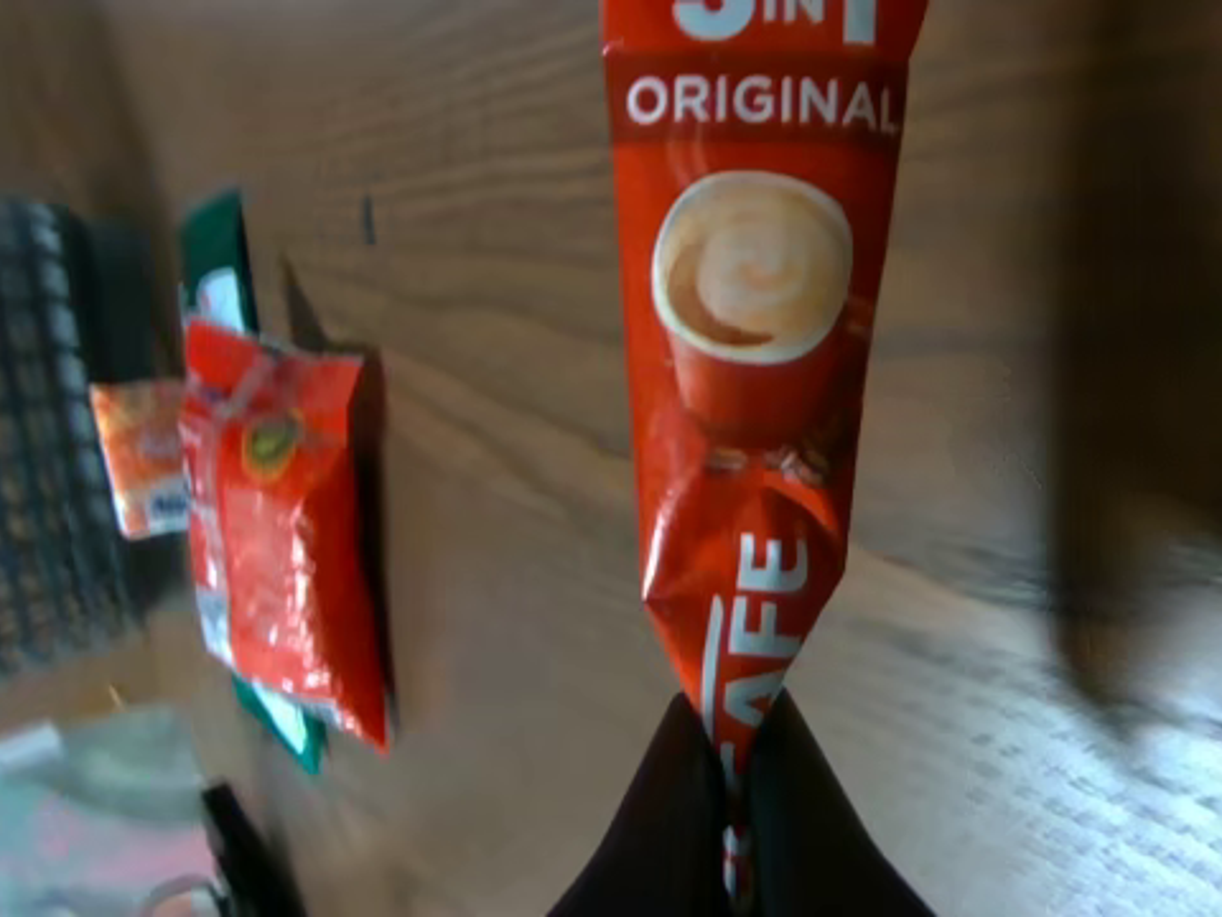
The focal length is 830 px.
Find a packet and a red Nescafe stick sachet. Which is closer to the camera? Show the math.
Packet: pixel (281, 594), depth ≈ 30.5 cm
Red Nescafe stick sachet: pixel (757, 85), depth ≈ 6.7 cm
Comparison: 6.7 < 30.5
Answer: red Nescafe stick sachet
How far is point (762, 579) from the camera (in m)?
0.075
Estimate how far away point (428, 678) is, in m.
0.303
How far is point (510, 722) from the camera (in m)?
0.256
